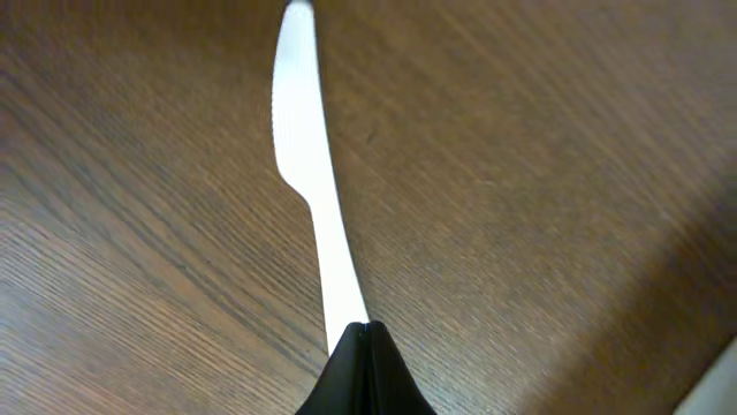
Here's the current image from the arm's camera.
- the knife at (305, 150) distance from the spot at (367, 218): 40 mm
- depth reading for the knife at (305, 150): 160 mm
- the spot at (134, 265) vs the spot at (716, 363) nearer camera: the spot at (134, 265)
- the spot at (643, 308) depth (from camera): 190 mm
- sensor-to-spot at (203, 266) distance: 160 mm
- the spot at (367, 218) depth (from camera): 167 mm
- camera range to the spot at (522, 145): 173 mm
